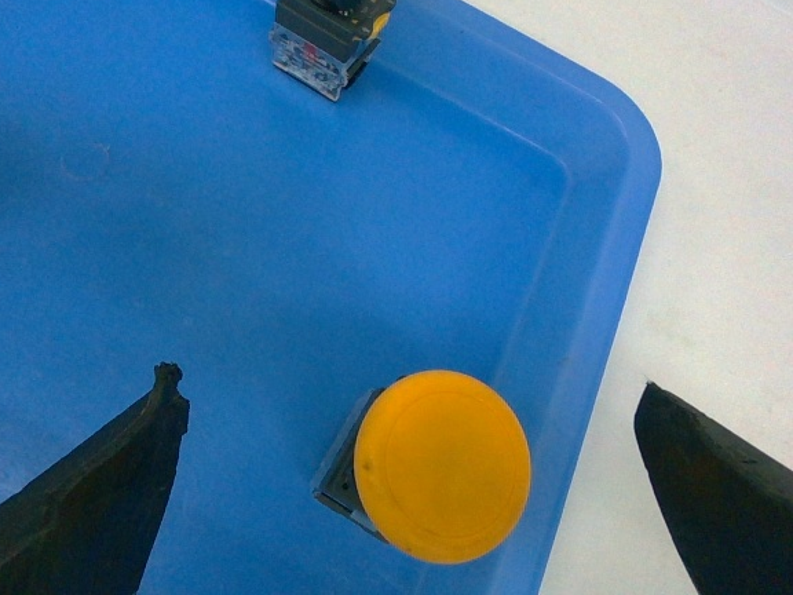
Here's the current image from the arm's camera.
the yellow-capped push button at [442, 466] depth: 0.11 m
width across the yellow-capped push button at [442, 466]: 0.04 m
